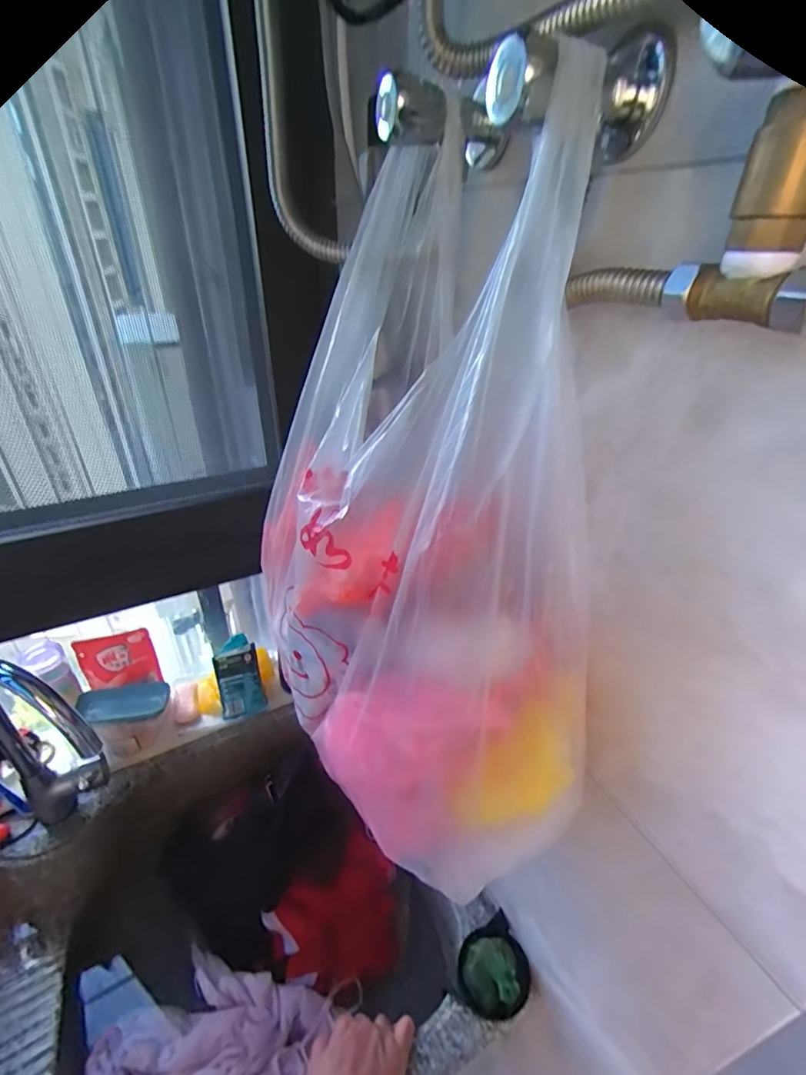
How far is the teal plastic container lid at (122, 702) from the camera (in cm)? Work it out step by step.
Endpoints: (75, 707), (170, 691)
Real span ≈ 15.3 cm
Apparent span = sqrt((170 - 75)^2 + (707 - 691)^2) = 96 px
Focal length ≈ 480 px
Depth = focal length * real span / apparent span = 480 * 15.3 / 96 = 76.5 cm
